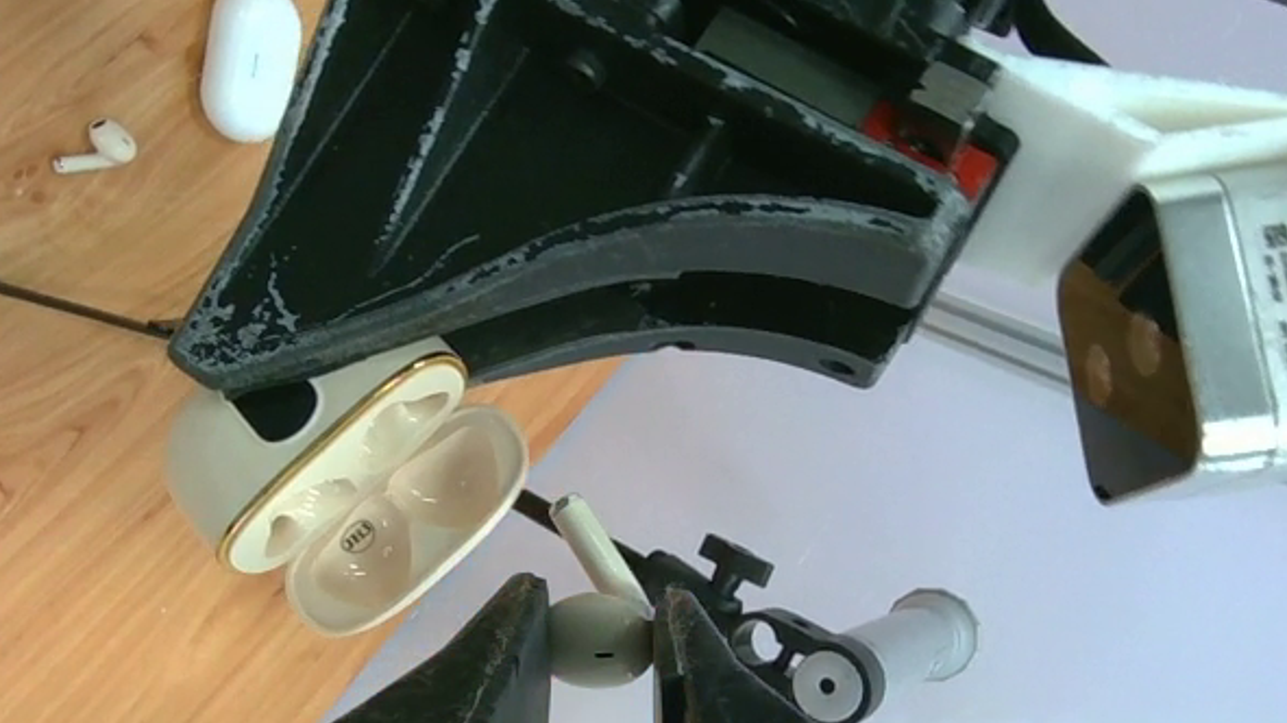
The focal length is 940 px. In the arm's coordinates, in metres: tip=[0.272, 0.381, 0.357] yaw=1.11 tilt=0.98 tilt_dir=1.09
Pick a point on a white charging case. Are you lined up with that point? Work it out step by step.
White charging case: pixel (349, 484)
Going straight down, the gripper lands at: (600, 608)
Offset right in the picture ≈ -0.005 m
Offset up in the picture ≈ 0.003 m
Picture right, in the arm's axes = (cos(yaw), sin(yaw)) = (cos(1.11), sin(1.11)) = (0.445, 0.896)
Picture up, in the arm's axes = (-sin(yaw), cos(yaw)) = (-0.896, 0.445)
Move = offset right × picture right + offset up × picture up = -0.005 × (0.445, 0.896) + 0.003 × (-0.896, 0.445) = (-0.005, -0.003) m
Goal = tip + move = (0.272, 0.381) + (-0.005, -0.003) = (0.267, 0.378) m
Distance to move = √((-0.005)² + (-0.003)²) = 0.006 m
Lined up (within 0.02 m)? 0.006 < 0.02, so yes
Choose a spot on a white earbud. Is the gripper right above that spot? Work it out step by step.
White earbud: pixel (112, 142)
Going straight down, the gripper lands at: (600, 608)
Offset right in the picture ≈ 0.108 m (measured parallel to the ground, though from here the point appears left of the landing spot)
Offset up in the picture ≈ -0.076 m (measured parallel to the ground, though from here the point appears above the landing spot)
Picture right, in the arm's axes = (cos(yaw), sin(yaw)) = (cos(1.11), sin(1.11)) = (0.445, 0.896)
Picture up, in the arm's axes = (-sin(yaw), cos(yaw)) = (-0.896, 0.445)
Move = offset right × picture right + offset up × picture up = 0.108 × (0.445, 0.896) + (-0.076) × (-0.896, 0.445) = (0.116, 0.063) m
Goal = tip + move = (0.272, 0.381) + (0.116, 0.063) = (0.388, 0.444) m
Distance to move = √(0.116² + 0.063²) = 0.132 m
Lined up (within 0.02 m)? 0.132 ≥ 0.02, so no
